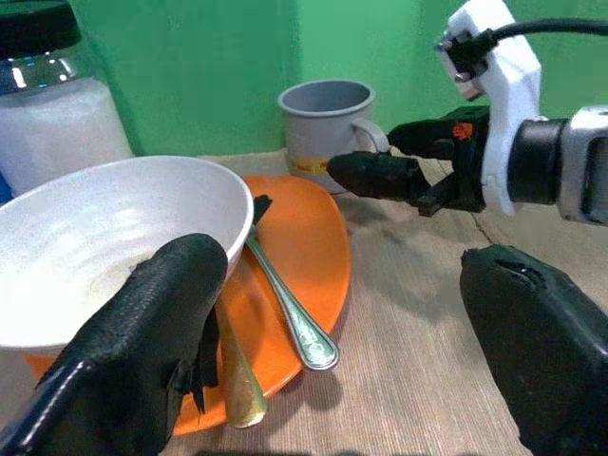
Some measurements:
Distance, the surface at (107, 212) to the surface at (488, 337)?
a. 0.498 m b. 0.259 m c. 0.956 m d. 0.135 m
b. 0.259 m
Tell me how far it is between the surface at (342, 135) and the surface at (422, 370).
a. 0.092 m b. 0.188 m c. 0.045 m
b. 0.188 m
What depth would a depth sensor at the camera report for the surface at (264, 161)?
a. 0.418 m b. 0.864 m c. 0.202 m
a. 0.418 m
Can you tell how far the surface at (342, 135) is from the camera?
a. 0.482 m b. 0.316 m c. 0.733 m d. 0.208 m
b. 0.316 m
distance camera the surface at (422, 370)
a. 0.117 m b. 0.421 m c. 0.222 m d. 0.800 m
c. 0.222 m
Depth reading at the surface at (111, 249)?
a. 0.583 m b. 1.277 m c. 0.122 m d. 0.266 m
d. 0.266 m
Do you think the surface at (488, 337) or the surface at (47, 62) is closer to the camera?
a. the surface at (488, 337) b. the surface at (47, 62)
a. the surface at (488, 337)
